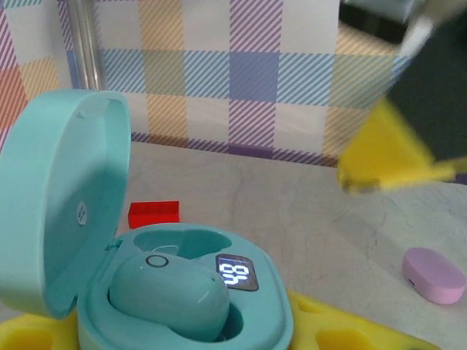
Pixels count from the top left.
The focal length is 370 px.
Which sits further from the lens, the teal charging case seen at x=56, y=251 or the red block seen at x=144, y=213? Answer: the red block
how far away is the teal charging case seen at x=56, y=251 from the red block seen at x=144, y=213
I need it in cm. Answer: 40.0 cm
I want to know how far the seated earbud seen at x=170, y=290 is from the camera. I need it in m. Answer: 0.061 m
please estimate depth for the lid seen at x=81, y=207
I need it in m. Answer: 0.084 m
